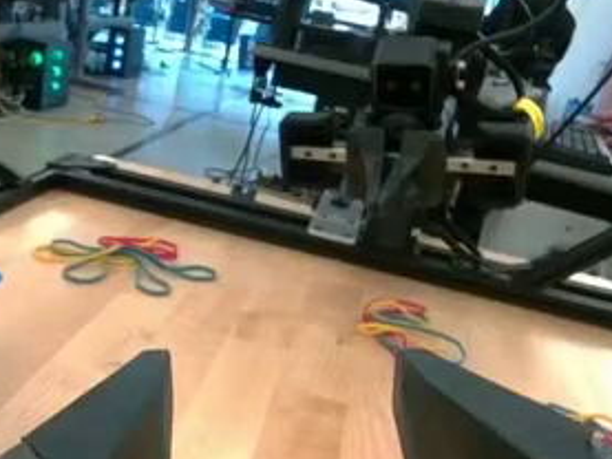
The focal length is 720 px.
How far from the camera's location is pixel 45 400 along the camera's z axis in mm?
392

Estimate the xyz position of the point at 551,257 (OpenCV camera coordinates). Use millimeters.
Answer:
(235, 28, 730)

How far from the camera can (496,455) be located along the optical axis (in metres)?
0.077

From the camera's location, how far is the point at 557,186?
1182mm

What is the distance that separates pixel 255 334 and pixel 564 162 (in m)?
0.826

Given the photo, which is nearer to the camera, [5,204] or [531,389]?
[531,389]

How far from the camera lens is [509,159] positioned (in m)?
0.549

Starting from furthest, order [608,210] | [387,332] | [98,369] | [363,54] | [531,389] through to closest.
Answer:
[363,54], [608,210], [387,332], [531,389], [98,369]

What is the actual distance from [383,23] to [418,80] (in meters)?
0.918

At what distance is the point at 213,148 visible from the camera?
13.569 feet

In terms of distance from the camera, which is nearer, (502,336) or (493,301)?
(502,336)

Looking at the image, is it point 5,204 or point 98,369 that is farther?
point 5,204

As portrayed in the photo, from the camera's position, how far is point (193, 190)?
80.1 centimetres

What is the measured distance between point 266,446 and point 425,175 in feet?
0.789

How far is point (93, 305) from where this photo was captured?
52.1cm

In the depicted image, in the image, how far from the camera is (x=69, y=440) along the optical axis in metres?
0.071

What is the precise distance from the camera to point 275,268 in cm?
68.0

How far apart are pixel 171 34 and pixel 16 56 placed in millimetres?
1064

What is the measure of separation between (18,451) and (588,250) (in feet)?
2.338

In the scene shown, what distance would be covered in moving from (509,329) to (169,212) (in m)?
0.354

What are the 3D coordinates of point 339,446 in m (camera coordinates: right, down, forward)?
(0.019, 0.129, 0.421)

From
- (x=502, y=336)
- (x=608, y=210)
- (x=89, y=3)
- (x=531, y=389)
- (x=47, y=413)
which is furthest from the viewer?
(x=89, y=3)

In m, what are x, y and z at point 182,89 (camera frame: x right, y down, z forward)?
(-0.863, -0.962, 4.920)
